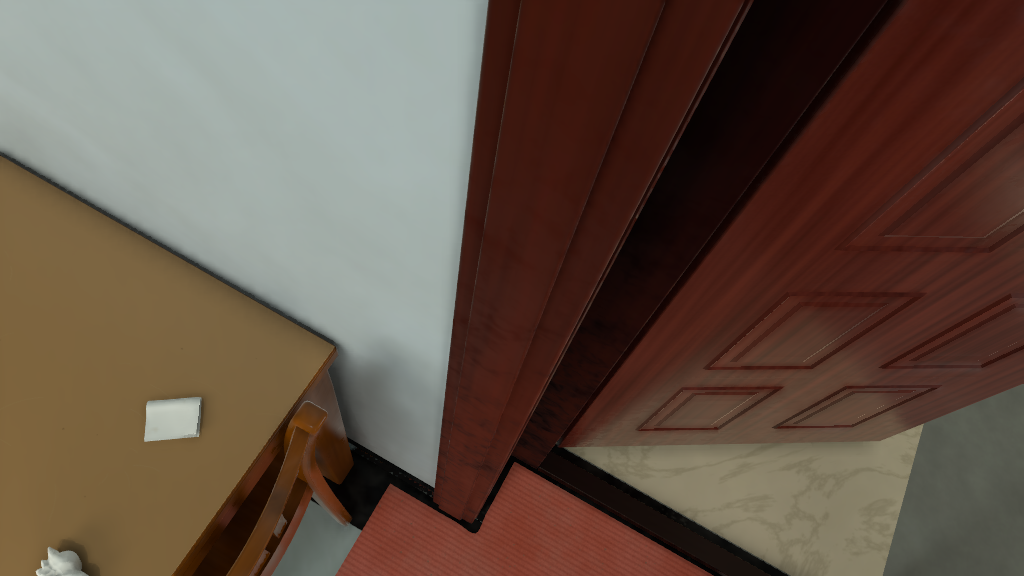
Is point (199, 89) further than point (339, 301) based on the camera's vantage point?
No

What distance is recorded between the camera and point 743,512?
1755 millimetres

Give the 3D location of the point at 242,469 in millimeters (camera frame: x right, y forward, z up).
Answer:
(-347, 929, -234)

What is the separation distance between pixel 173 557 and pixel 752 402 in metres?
1.055

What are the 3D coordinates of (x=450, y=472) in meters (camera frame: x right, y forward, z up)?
(-0.107, 1.259, -0.322)

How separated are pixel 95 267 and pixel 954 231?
3.619ft

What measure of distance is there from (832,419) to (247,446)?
1.234 metres

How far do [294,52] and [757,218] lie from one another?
49.8 centimetres

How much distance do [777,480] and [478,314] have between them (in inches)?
56.59

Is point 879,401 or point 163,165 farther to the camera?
point 879,401

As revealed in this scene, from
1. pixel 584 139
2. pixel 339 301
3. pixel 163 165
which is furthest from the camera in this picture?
pixel 339 301

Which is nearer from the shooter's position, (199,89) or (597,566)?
(199,89)

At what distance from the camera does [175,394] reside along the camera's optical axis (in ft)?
3.148

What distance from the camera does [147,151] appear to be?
0.770 metres

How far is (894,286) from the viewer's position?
940 millimetres

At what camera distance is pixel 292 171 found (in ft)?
2.065

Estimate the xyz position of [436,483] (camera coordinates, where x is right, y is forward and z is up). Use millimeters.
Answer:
(-152, 1457, -395)

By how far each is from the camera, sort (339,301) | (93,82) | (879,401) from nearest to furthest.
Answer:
(93,82) → (339,301) → (879,401)

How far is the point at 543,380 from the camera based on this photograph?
69.4 cm

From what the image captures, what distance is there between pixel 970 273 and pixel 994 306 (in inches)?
5.69

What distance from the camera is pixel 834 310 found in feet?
3.276

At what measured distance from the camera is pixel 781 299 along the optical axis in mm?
958

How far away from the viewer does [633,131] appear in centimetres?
35.5
